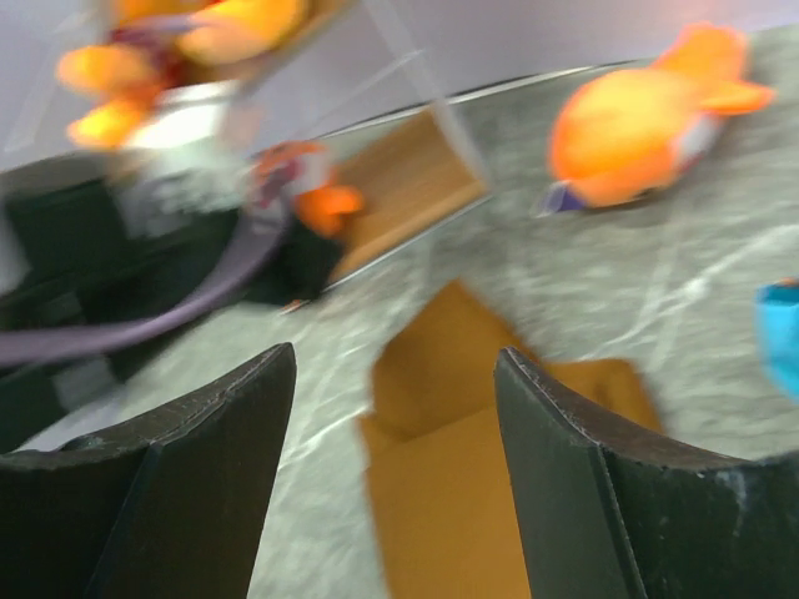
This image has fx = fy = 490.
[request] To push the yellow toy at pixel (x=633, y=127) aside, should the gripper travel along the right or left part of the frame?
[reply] right
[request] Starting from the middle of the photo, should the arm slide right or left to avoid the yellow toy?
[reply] left
